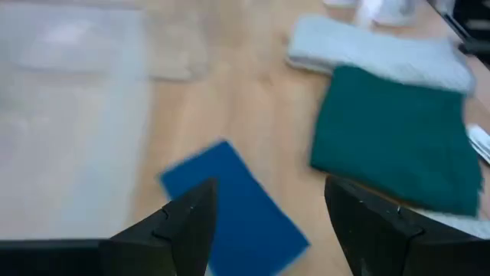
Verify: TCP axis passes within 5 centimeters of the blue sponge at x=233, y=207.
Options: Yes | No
No
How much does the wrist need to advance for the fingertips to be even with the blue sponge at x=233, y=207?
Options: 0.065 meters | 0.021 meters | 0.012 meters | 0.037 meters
0.065 meters
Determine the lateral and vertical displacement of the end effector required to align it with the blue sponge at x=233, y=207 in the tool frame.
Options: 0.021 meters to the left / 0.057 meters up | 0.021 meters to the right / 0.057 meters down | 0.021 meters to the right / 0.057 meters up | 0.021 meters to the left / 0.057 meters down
0.021 meters to the left / 0.057 meters down
